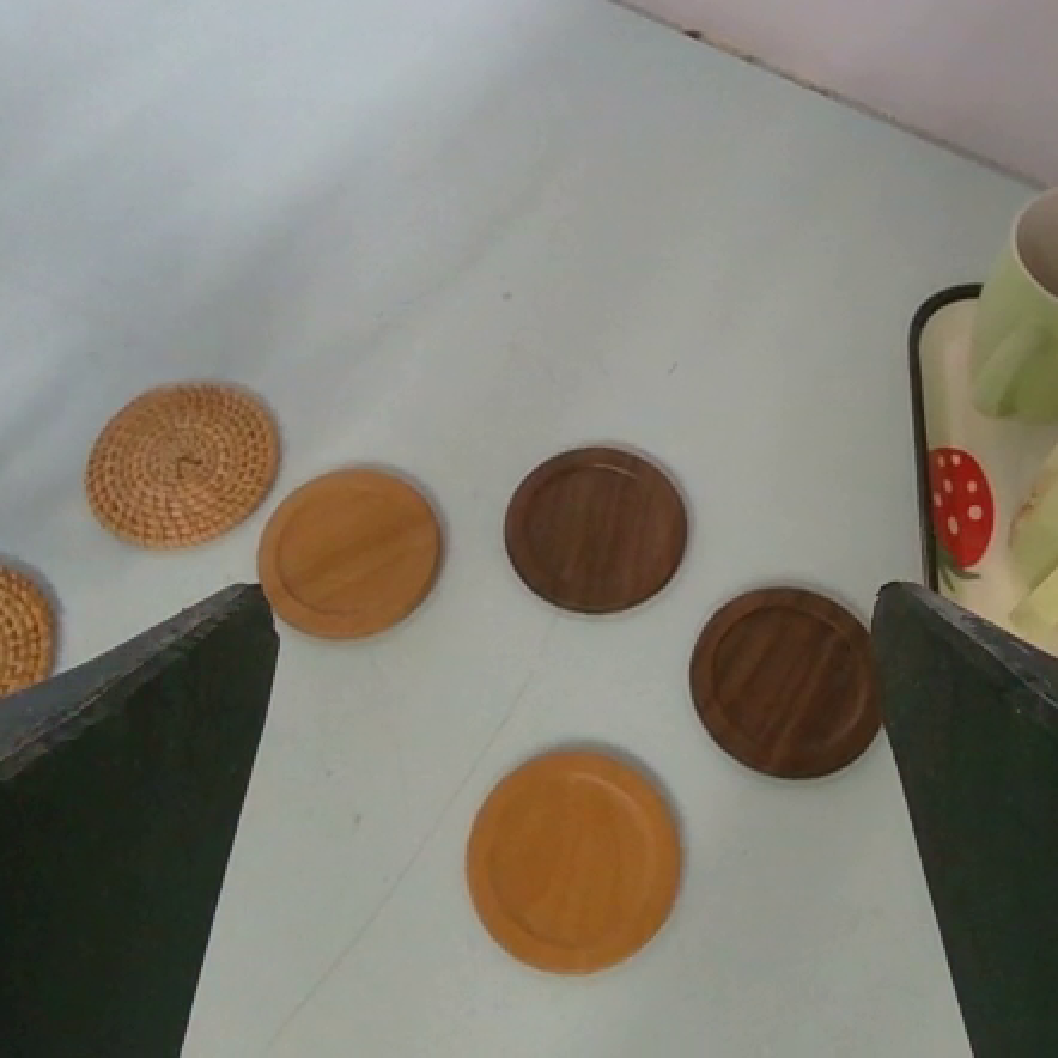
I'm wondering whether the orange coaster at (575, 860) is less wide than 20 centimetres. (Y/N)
Y

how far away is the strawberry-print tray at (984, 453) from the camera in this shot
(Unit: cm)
about 52.7 centimetres

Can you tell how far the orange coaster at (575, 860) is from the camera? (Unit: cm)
about 43.4 centimetres

